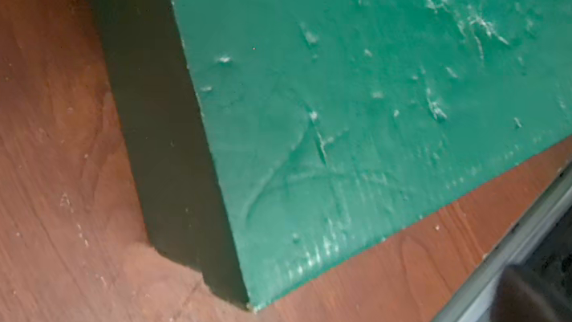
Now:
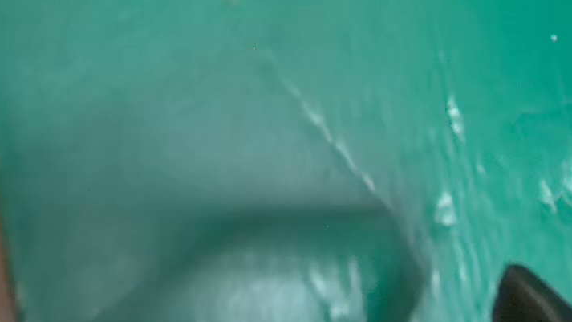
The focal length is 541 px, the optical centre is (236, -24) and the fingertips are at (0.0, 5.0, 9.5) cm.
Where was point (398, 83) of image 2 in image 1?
out of view
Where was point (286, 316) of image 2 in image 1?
[273, 26]
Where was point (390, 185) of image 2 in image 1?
out of view
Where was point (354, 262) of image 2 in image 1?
[312, 14]
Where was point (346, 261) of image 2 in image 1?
[308, 13]
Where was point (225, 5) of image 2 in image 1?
out of view
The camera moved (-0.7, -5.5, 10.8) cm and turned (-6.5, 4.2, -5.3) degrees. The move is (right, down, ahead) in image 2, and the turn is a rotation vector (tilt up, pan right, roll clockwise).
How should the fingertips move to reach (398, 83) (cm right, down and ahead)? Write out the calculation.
In image 1: out of view, so can't triangulate
Estimated depth ≈ 11.2 cm
Right of the camera = (x - centre x) × depth / focal length = (398 - 236) × 11.2 / 541 = 3.4 cm
Down from the camera = (y - centre y) × depth / focal length = (83 - (-24)) × 11.2 / 541 = 2.2 cm
From the fingertips = (right, down, depth) - fingertips = (3.4, 2.2, 11.2) - (0.0, 5.0, 9.5) = (3.4, -2.8, 1.7) cm
If I closed now, would that point be between the fingertips? no
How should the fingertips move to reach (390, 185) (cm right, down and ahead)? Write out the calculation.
In image 1: out of view, so can't triangulate
Estimated depth ≈ 10.8 cm
Right of the camera ≈ 3.1 cm
Down from the camera ≈ 3.9 cm
From the fingertips = (right, down, depth) - fingertips = (3.1, 3.9, 10.8) - (0.0, 5.0, 9.5) = (3.1, -1.1, 1.3) cm
If I closed now, would that point be between the fingertips? no
